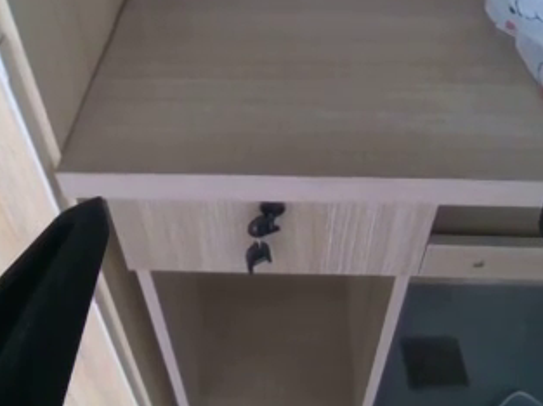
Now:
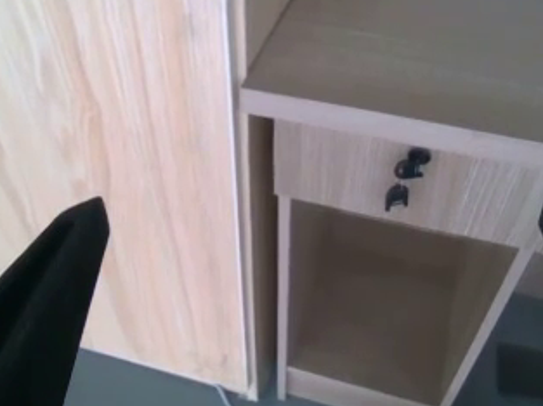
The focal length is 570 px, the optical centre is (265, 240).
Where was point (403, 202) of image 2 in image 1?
[266, 258]
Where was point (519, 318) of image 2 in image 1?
[415, 309]
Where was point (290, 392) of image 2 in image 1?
out of view
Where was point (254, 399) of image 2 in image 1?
out of view
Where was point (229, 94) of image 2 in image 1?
[45, 179]
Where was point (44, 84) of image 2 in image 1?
out of view
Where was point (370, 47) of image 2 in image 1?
[198, 96]
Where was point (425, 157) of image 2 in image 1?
[279, 208]
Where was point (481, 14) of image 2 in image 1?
[309, 38]
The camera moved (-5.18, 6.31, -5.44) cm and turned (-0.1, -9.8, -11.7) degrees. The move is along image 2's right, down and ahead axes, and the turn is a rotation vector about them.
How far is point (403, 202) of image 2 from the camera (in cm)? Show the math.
Match in image 1: (266, 258)
Lens distortion: small
Corrected for the turn = (266, 258) rotated by (0.1, 9.8, 11.7) degrees = (360, 267)
Disparity in y = 267 - 202 = 65 px
Pixels from centre = 267 - 240 = 27 px
Depth = (focal length × move down - pixels from centre × move ahead) / disparity = (570 × 6.31 - 27 × (-5.44)) / 65 = (3596.7 - (-146.88)) / 65 = 3743.58 / 65 = 57.6 cm
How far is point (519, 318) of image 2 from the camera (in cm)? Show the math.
Match in image 1: (415, 309)
Lens distortion: small
Corrected for the turn = (415, 309) rotated by (0.1, 9.8, 11.7) degrees = (506, 353)
Disparity in y = 353 - 318 = 35 px
Pixels from centre = 353 - 240 = 113 px
Depth = (focal length × move down - pixels from centre × move ahead) / disparity = (570 × 6.31 - 113 × (-5.44)) / 35 = (3596.7 - (-614.72)) / 35 = 4211.42 / 35 = 120.3 cm
